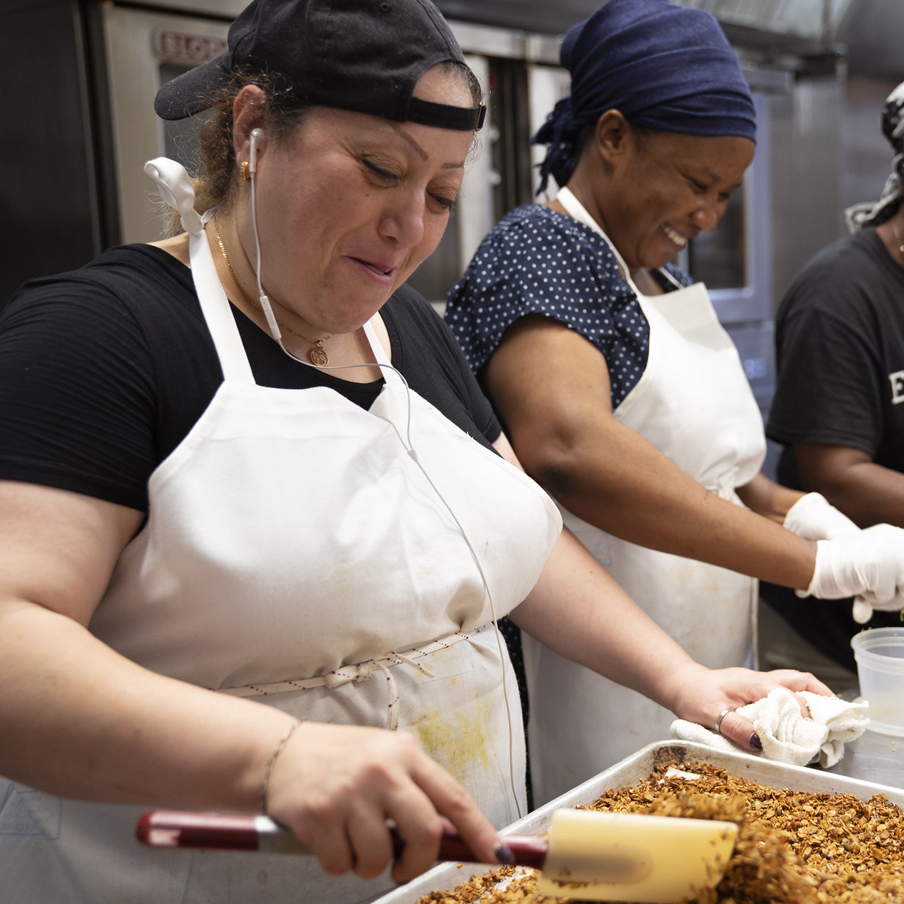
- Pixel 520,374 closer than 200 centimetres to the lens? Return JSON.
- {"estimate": true}
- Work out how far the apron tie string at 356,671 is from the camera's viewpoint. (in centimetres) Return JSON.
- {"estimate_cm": 124.6}
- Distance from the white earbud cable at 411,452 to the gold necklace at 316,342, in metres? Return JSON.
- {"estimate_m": 0.116}
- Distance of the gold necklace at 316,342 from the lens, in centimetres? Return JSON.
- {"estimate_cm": 130.2}
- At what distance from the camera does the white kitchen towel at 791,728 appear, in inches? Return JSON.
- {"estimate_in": 54.5}
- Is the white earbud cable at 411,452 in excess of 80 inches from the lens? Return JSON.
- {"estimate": false}
